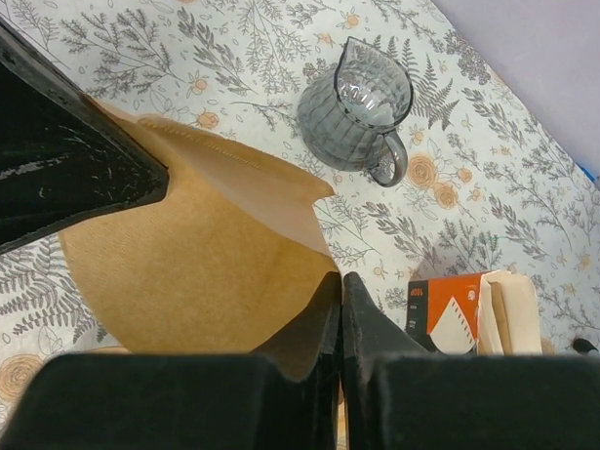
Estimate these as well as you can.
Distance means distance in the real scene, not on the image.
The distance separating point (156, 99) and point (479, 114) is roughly 15 in.
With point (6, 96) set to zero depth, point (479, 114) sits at 16 in.
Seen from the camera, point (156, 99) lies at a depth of 17 in.
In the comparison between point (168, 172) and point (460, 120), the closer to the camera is point (168, 172).
